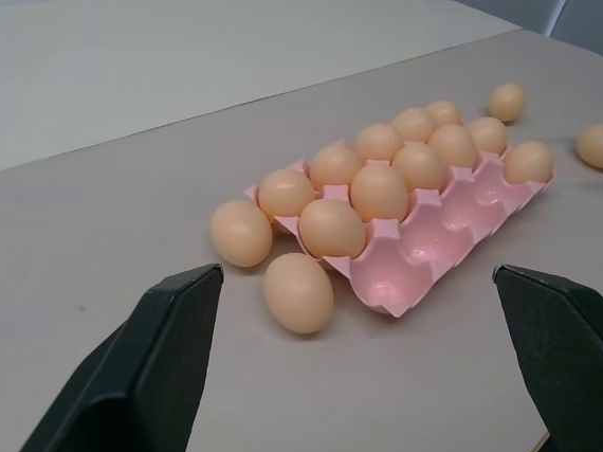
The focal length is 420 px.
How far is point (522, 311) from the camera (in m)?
0.092
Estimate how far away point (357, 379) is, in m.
0.220
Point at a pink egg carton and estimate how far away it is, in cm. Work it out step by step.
Position in the image: (409, 254)
Edges: (413, 191), (462, 259)
Apparent span = sqrt((462 - 413)^2 + (259 - 191)^2) = 84 px
Physical span ≈ 5.7 cm
Distance = focal length * physical span / apparent span = 420 * 5.7 / 84 = 28.5 cm
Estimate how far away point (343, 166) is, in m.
0.287
